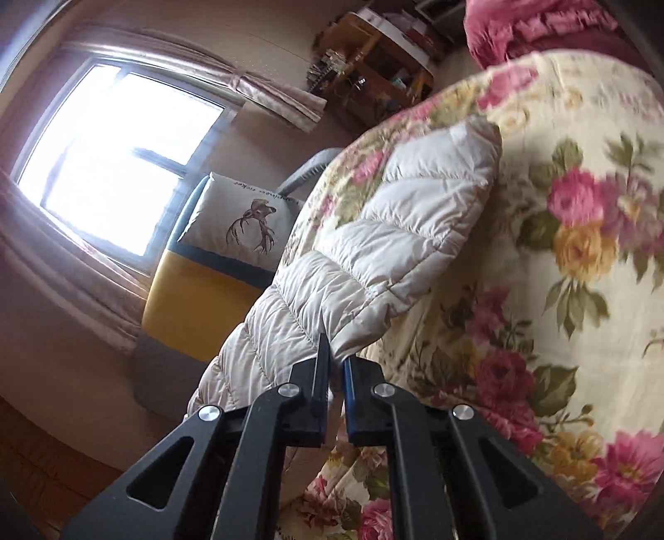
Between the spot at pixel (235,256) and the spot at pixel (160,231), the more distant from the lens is the spot at pixel (160,231).
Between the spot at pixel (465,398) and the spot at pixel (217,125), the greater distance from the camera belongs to the spot at pixel (217,125).
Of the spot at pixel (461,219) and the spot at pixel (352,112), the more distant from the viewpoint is the spot at pixel (352,112).
